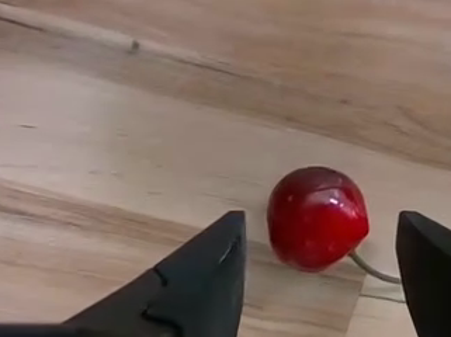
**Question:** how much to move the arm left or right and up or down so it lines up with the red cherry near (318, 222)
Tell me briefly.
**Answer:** About 0.3 cm left and 0.4 cm up.

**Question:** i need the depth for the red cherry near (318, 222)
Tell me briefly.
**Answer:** About 10.6 cm.

